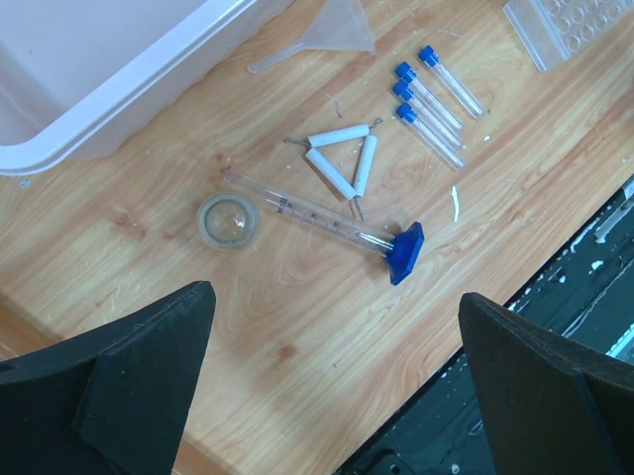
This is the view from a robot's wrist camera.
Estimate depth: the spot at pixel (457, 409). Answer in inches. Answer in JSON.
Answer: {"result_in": 16.0}
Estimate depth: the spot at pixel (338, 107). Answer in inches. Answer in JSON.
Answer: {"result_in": 14.9}
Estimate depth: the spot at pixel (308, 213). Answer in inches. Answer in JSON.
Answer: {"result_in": 14.8}
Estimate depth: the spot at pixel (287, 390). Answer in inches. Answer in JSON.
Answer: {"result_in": 14.9}
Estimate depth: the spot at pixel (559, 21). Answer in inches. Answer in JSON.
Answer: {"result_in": 16.3}
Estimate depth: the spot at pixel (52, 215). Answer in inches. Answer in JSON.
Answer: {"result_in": 13.4}
